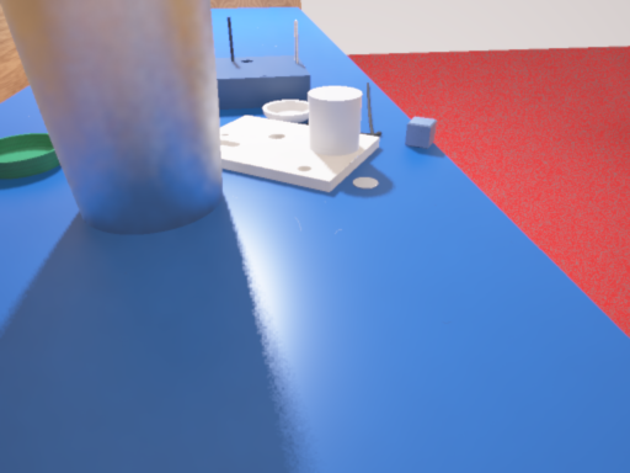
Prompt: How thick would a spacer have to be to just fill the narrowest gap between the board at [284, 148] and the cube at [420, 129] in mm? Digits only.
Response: 29

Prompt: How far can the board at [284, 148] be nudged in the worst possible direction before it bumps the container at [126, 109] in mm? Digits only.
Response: 21

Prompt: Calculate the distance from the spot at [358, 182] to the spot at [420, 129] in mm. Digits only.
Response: 118

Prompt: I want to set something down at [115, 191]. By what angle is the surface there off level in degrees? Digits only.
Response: 86

